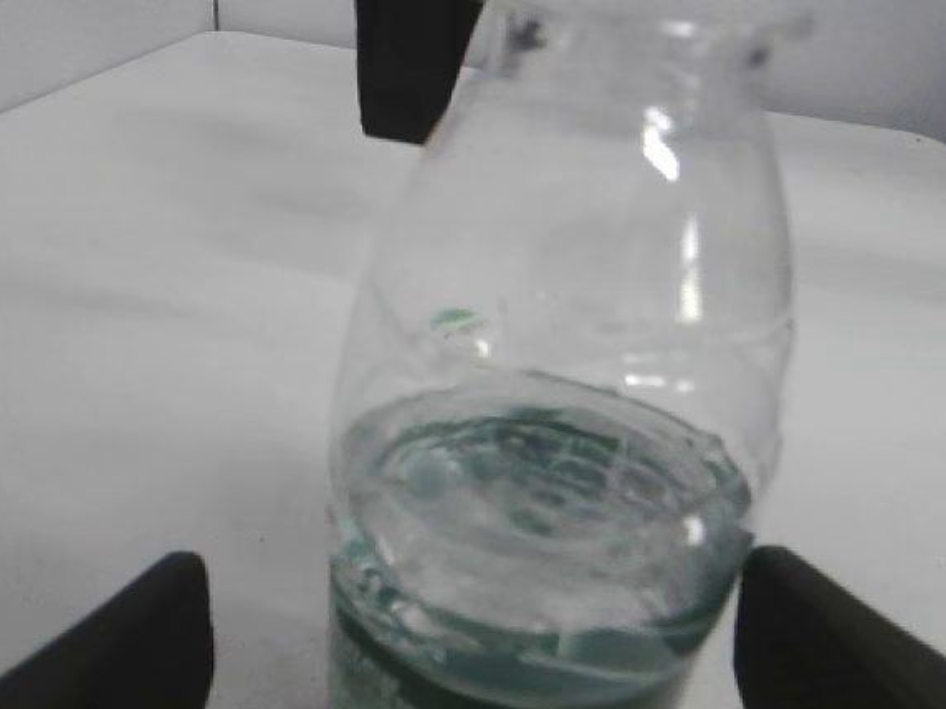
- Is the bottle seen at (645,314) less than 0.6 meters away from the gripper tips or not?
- Yep.
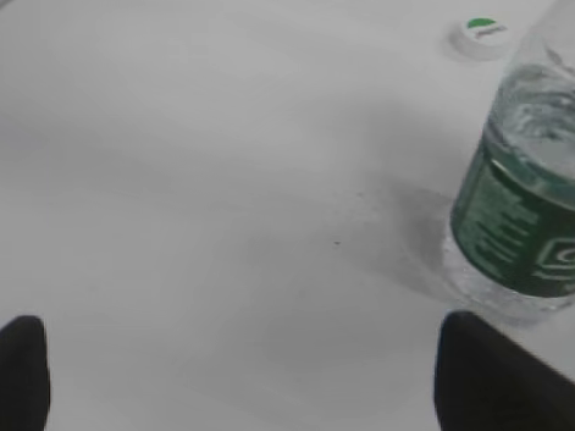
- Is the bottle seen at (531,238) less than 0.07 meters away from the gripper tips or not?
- Nope.
